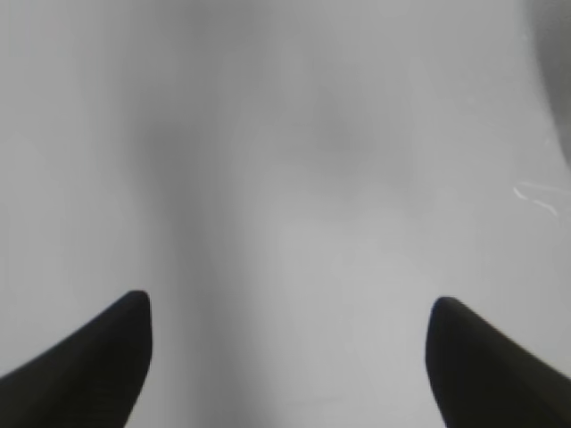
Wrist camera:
Report the depth value at the spot at pixel (1, 71).
0.311 m
Which of these two is further from the camera: the spot at pixel (133, 378), the spot at pixel (62, 33)?
the spot at pixel (62, 33)
what depth is the spot at pixel (178, 271) at
0.297 m
How far is it from the spot at pixel (397, 51) over to the spot at pixel (178, 271)?
0.200 m
what's the real distance the spot at pixel (351, 214) to the spot at pixel (133, 378)
0.188 m
